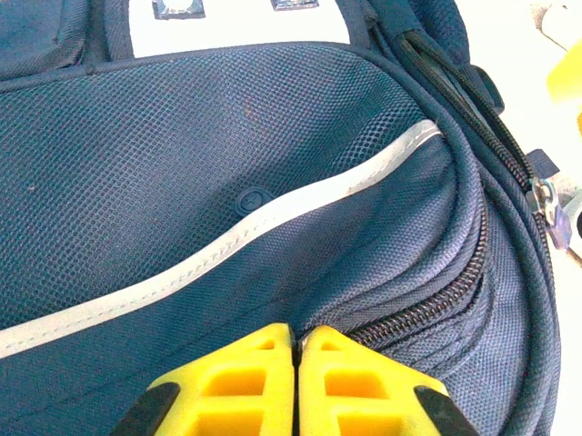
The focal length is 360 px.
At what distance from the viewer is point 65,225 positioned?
0.125m

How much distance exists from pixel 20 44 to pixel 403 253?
186 mm

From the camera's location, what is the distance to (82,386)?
11.4 cm

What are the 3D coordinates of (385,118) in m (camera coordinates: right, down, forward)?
(0.036, -0.037, 0.134)

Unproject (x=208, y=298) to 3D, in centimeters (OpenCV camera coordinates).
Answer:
(-2.8, 2.7, 12.0)

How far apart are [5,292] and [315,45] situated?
0.510ft

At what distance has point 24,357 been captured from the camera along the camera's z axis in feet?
0.375

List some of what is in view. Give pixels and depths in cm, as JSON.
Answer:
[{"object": "closed zipper", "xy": [409, 313], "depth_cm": 9.4}]

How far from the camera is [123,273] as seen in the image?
5.01 inches

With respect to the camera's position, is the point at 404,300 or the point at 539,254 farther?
the point at 539,254

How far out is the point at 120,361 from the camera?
117 millimetres

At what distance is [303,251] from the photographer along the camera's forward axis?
11.8 cm

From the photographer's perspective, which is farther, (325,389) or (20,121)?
(20,121)

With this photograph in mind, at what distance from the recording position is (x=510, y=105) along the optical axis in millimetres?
303

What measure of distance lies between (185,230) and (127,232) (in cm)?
2.1

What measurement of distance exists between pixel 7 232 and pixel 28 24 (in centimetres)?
10.5

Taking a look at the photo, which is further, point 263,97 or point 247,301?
point 263,97

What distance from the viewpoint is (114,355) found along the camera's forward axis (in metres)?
0.117
